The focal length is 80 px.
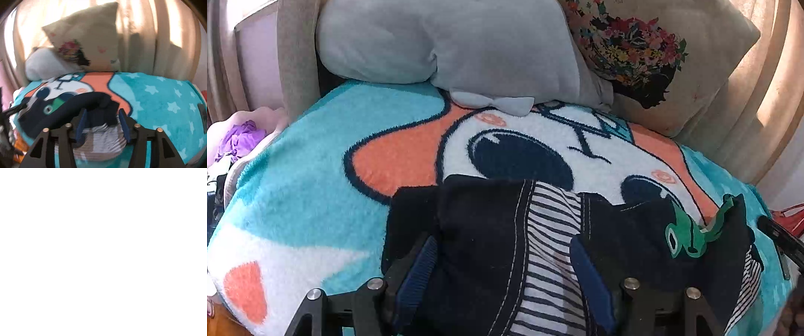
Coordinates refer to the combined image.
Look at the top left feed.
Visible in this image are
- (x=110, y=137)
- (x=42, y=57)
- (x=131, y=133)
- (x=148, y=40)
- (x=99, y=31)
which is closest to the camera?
(x=131, y=133)

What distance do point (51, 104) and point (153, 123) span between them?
301 millimetres

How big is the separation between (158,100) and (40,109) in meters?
0.39

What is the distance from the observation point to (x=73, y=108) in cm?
14.3

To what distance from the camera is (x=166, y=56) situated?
26.5 centimetres

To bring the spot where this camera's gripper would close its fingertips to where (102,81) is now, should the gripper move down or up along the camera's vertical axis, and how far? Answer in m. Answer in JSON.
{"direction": "up", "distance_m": 0.065}

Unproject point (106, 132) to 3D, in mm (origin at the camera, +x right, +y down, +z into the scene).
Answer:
(8, 80, 130)

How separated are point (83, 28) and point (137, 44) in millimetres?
230

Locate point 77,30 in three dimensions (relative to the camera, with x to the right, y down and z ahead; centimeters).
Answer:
(-8.6, -19.8, 20.7)

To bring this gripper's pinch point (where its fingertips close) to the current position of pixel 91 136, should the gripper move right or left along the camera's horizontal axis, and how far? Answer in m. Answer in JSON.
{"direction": "left", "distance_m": 0.021}

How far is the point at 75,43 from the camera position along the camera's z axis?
0.803 feet

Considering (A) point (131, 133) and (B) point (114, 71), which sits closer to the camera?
(A) point (131, 133)

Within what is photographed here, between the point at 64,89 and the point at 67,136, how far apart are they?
0.876 feet

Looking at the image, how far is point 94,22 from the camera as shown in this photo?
0.18 meters

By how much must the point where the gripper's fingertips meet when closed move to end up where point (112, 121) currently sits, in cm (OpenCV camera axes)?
(1.7, 2.5, 1.0)

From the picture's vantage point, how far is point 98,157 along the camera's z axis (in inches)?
3.77

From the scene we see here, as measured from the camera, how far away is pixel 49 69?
1.069ft

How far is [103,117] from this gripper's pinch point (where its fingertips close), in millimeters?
22

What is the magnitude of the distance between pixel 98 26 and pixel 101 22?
17mm

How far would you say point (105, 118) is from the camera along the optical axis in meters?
0.14

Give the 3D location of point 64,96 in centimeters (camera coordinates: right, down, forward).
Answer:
(-13.5, 2.8, 26.3)

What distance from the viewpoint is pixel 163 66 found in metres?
0.30

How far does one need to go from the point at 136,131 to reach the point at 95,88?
0.735 ft

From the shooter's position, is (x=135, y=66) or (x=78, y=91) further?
(x=135, y=66)

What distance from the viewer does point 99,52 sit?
0.896 feet

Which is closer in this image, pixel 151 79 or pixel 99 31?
pixel 99 31

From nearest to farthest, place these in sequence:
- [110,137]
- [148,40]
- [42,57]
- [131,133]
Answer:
[131,133], [110,137], [148,40], [42,57]
